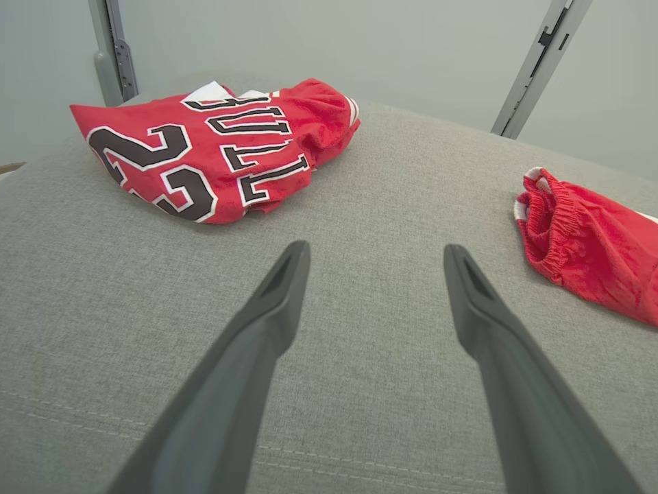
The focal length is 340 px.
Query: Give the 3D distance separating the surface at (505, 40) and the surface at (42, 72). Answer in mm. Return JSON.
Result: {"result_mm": 938}
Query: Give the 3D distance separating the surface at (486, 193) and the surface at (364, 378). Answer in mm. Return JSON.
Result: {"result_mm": 237}
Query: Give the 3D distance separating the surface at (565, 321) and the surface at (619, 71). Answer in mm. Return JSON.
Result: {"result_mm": 808}
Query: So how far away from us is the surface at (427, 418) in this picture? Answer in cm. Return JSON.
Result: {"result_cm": 19.9}
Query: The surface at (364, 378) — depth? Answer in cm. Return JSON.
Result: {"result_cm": 20.7}
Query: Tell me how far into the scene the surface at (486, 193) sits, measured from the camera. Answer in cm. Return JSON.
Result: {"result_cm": 33.7}
